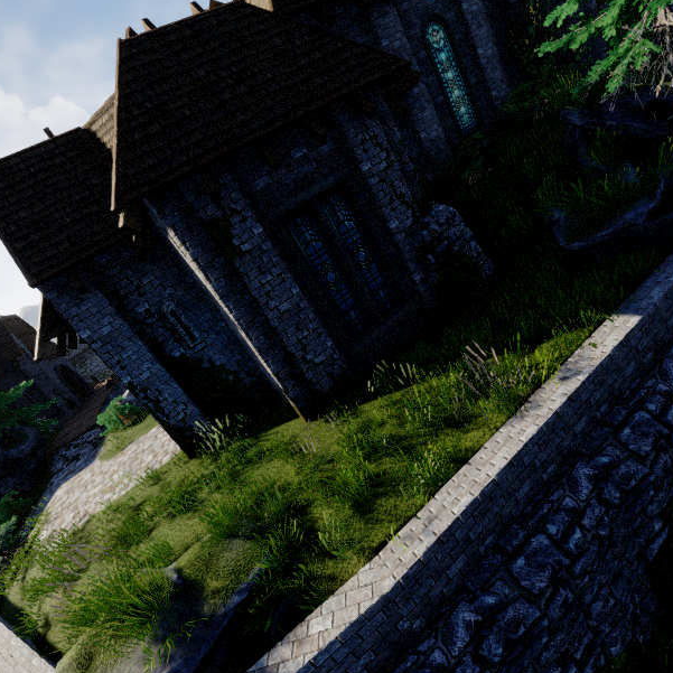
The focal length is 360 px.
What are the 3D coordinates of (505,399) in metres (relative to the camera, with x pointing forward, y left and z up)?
(6.08, -2.90, -1.07)

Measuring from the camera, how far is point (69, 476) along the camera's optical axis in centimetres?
1567

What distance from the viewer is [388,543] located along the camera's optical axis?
17.1 feet

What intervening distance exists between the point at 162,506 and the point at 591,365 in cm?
993

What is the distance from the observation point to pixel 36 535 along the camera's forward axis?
1235 cm

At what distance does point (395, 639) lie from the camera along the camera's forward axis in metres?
4.67

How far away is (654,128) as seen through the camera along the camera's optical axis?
7997 millimetres

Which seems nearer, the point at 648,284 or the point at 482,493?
the point at 482,493

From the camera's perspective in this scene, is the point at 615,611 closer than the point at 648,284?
Yes

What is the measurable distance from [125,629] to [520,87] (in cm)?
1730

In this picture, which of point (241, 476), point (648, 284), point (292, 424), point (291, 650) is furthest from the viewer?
point (292, 424)

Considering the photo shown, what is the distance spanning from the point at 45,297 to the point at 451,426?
9.65 metres

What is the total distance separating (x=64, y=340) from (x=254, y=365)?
5.16m

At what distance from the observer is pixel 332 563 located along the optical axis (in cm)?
542

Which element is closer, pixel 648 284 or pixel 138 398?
pixel 648 284

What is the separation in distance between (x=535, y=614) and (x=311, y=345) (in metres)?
5.99

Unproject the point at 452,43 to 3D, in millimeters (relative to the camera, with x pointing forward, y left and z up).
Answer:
(12650, -4166, 10495)

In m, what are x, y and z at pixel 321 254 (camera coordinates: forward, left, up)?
(8.55, 0.34, 1.96)

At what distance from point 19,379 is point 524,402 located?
35.3 meters

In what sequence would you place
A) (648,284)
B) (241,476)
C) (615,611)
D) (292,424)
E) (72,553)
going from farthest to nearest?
(72,553), (292,424), (241,476), (648,284), (615,611)

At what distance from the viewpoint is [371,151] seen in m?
8.41

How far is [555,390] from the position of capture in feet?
18.9

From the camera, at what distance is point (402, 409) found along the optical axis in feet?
24.1
